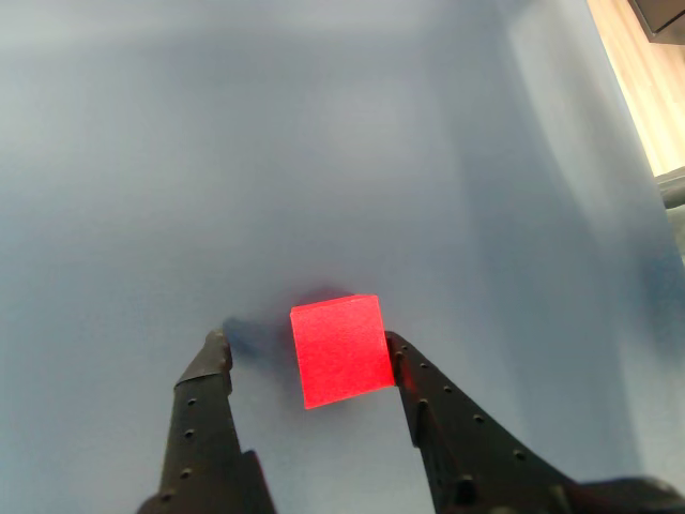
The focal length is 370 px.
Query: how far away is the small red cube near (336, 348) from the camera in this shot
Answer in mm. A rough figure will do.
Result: 131 mm
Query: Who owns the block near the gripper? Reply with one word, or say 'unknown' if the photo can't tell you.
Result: Unknown
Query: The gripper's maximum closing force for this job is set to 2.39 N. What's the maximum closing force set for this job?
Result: The maximum closing force is set to 2.39 N.
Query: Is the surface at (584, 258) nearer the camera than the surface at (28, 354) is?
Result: no
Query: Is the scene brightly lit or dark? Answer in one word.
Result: Bright
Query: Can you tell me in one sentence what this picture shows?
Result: Two dark gripper fingers are on either side of a small red cube on a smooth blue-grey surface, with a bit of light wood visible in the top right corner.
